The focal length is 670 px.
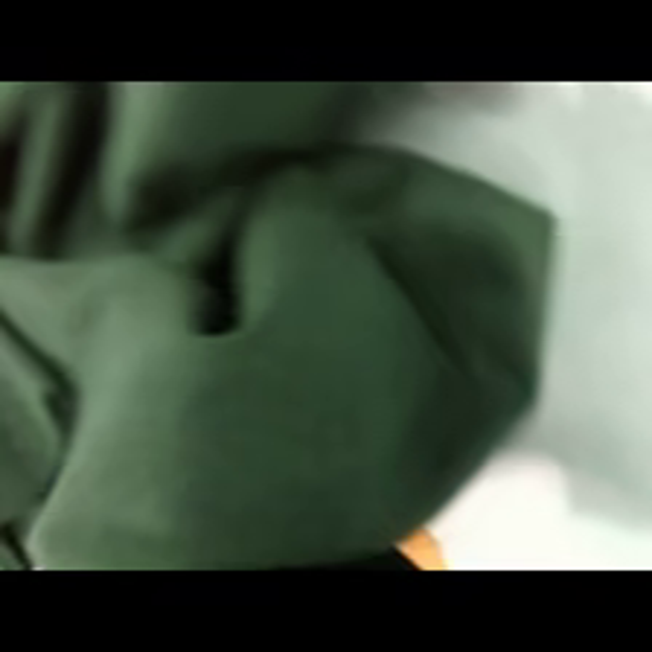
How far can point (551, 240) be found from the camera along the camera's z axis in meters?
0.119

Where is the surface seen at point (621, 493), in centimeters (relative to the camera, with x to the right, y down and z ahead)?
(6.6, 2.5, 13.0)

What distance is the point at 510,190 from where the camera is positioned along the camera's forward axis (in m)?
0.120

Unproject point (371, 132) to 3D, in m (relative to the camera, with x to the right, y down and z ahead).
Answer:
(0.018, -0.046, 0.134)

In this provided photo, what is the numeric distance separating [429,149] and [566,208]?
0.028 m

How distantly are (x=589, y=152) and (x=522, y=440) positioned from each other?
0.059 metres

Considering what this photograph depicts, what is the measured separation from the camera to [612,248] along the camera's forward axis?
0.369 ft

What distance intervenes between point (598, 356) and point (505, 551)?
2.23 inches

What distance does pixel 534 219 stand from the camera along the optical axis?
0.119 metres

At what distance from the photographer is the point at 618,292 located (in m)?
0.115

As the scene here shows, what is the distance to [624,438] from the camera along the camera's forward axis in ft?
0.409

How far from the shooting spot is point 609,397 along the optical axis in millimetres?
124

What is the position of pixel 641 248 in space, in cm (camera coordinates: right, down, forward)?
(5.9, -1.9, 10.9)

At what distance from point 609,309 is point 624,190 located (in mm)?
21

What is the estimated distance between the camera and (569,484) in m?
0.137

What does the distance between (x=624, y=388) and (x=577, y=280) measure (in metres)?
0.022

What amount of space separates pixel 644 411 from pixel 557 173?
0.046 m

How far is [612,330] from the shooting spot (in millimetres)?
118

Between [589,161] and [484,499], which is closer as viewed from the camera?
[589,161]
